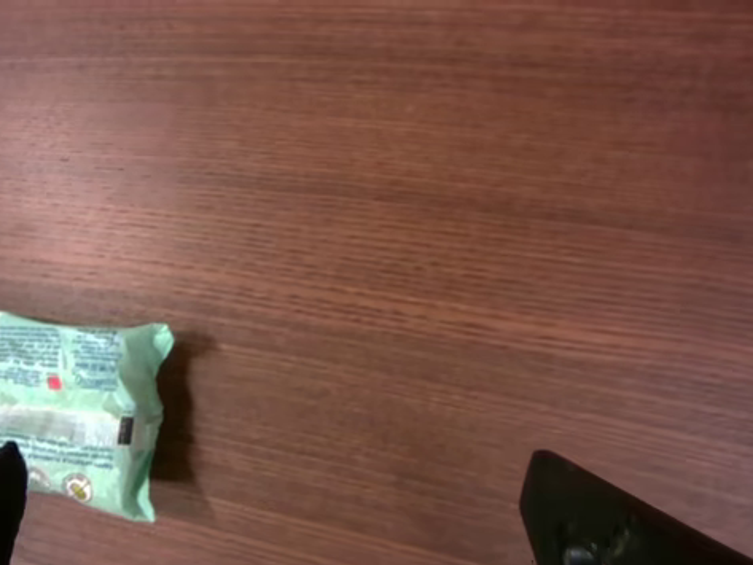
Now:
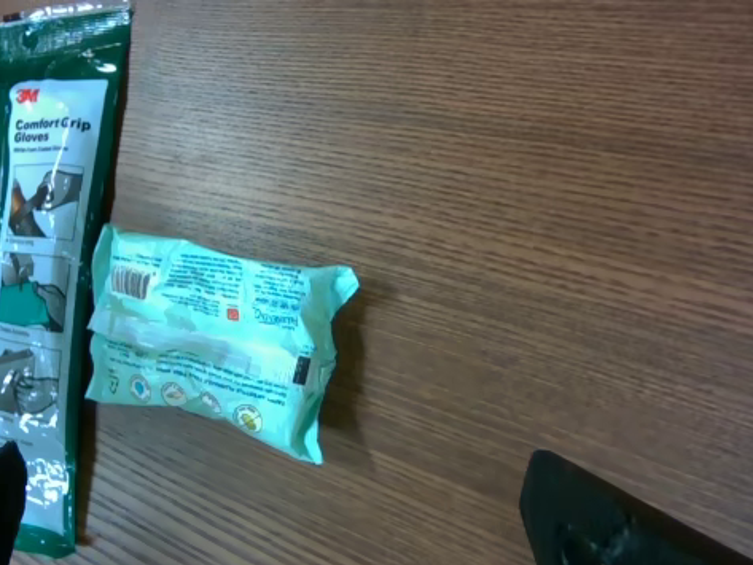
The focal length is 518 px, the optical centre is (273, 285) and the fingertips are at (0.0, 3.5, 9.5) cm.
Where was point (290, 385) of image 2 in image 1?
[116, 447]
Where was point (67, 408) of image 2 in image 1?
out of view
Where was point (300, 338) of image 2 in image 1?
[121, 398]
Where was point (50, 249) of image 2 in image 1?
out of view
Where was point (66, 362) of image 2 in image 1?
out of view
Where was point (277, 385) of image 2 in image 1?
[102, 449]
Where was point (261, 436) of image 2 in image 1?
[93, 504]
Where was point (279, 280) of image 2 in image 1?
[96, 344]
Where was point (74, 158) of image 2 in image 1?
out of view
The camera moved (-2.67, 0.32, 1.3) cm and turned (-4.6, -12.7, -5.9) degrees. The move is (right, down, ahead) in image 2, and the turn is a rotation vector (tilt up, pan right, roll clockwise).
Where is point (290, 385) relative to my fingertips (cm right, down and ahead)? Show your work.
Same point in image 1: (116, 447)
Lens distortion: small
Without the rotation = (116, 447) rotated by (4.6, 12.7, 5.9) degrees = (224, 386)
Parallax in x = 224 − 290 = -66 px
Pixels from centre = 224 − 273 = -49 px
Depth = (focal length × move right − pixels from centre × move ahead) / parallax = (518 × (-2.67) − (-49) × 1.3) / (-66) = (-1383.06 − (-63.7)) / (-66) = -1319.36 / (-66) = 20.0 cm
Right of the camera = (x − centre x) × depth / focal length = (290 − 273) × 20.0 / 518 = 0.7 cm
Down from the camera = (y − centre y) × depth / focal length = (385 − 285) × 20.0 / 518 = 3.9 cm
Offset = (right, down, depth) − fingertips = (0.7, 3.9, 20.0) − (0.0, 3.5, 9.5) = (0.7, 0.4, 10.5) cm
Would closing now pinch that exact spot? no
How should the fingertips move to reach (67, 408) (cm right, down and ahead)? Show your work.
Same point in image 1: out of view, so can't triangulate
Depth ≈ 26.4 cm
Right of the camera = (x − centre x) × depth / focal length = (67 − 273) × 26.4 / 518 = -10.5 cm
Down from the camera = (y − centre y) × depth / focal length = (408 − 285) × 26.4 / 518 = 6.3 cm
Offset = (right, down, depth) − fingertips = (-10.5, 6.3, 26.4) − (0.0, 3.5, 9.5) = (-10.5, 2.8, 16.9) cm
Would closing now pinch that exact spot? no
